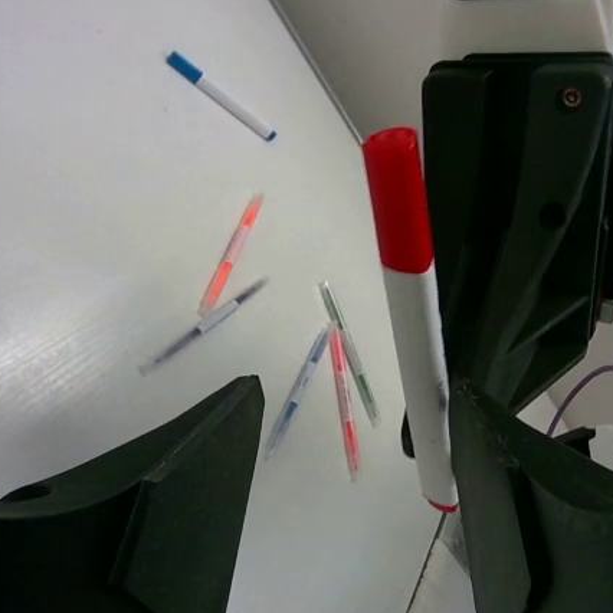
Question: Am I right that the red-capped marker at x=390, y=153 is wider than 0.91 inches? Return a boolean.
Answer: False

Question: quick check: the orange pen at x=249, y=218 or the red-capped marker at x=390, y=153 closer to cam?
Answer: red-capped marker

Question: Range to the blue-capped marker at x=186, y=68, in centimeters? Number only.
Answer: 52

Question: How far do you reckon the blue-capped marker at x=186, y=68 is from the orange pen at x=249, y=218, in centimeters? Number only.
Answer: 15

